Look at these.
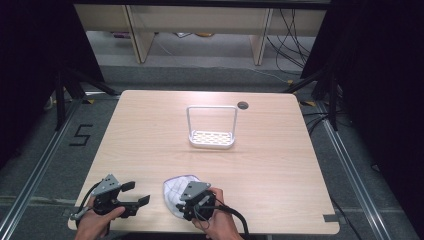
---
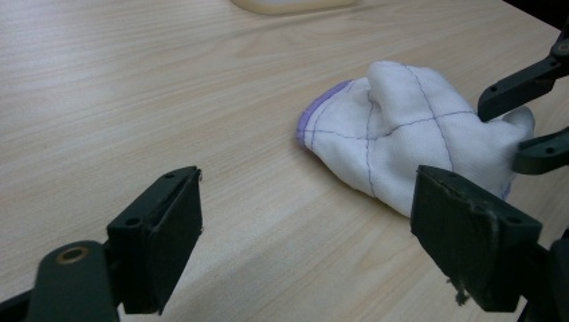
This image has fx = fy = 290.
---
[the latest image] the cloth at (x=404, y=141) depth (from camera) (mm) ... 155
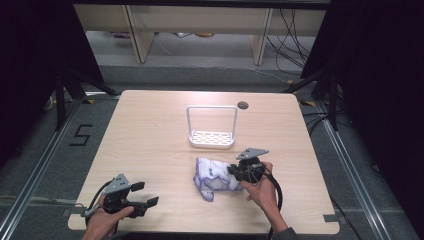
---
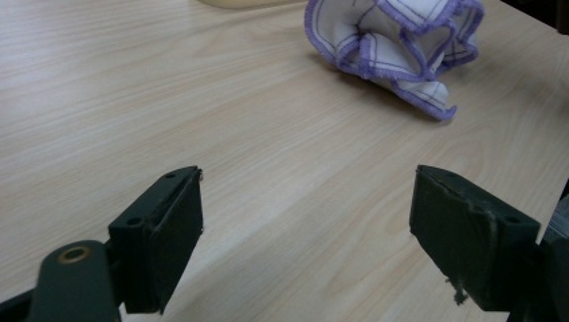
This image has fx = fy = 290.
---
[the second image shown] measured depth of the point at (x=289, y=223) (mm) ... 153
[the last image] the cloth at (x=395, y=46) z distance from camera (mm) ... 207
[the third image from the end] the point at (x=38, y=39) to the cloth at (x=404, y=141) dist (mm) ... 246
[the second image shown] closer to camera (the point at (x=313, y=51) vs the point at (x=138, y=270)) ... point at (x=138, y=270)
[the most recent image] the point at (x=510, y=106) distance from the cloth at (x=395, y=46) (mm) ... 152
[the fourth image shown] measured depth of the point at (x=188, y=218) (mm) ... 85
